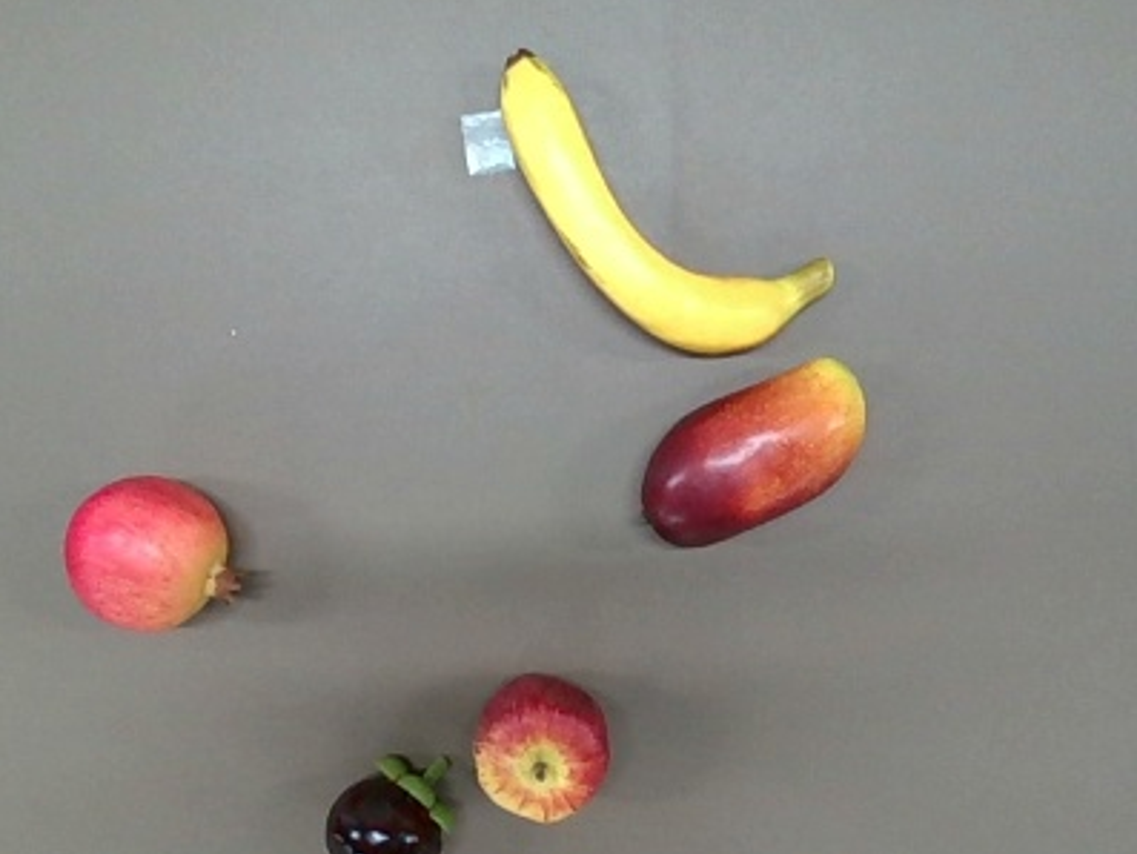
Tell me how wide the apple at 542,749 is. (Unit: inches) Maybe 2.7 in.
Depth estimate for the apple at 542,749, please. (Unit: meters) Depth: 0.546 m.
